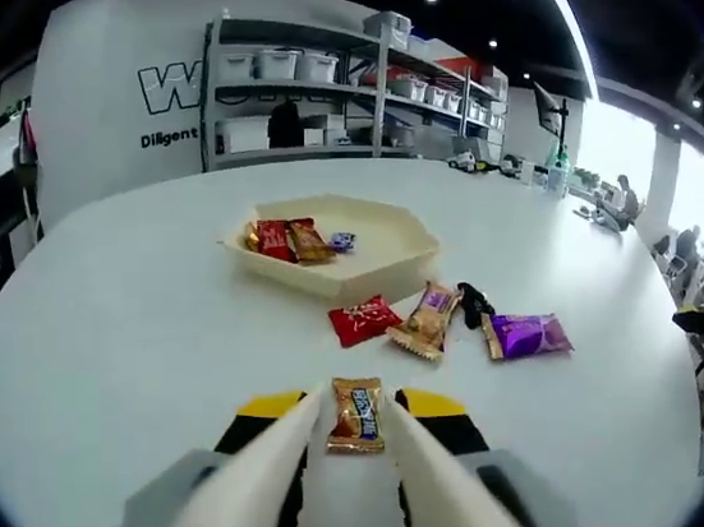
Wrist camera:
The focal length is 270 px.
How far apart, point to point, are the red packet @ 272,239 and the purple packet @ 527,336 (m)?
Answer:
About 0.233 metres apart.
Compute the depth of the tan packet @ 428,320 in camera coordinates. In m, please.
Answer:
The camera is 0.164 metres from the tan packet @ 428,320.
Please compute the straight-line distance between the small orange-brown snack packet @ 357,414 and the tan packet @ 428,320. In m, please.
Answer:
The distance is about 0.077 metres.
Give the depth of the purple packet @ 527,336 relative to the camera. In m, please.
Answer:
I'd estimate 0.155 metres.
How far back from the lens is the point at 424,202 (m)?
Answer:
About 0.491 metres.
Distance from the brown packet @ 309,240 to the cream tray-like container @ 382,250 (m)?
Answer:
approx 0.076 metres
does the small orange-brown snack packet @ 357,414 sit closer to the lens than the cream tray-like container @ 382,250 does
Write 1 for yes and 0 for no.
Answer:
1
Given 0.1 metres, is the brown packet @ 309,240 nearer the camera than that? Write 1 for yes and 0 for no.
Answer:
0
